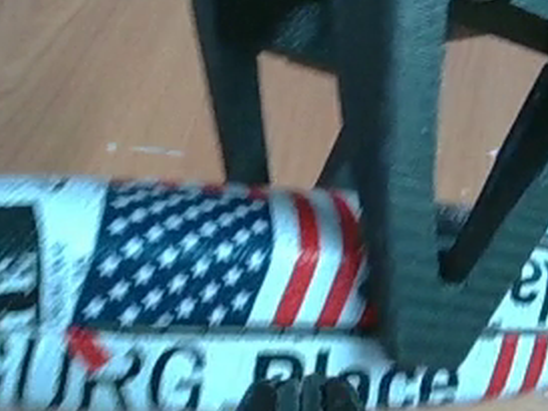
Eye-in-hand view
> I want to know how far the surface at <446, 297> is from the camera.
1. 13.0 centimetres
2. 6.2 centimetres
1
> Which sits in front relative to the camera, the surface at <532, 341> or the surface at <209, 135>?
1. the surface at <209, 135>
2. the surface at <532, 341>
2
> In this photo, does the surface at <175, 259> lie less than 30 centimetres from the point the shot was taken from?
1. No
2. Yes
2
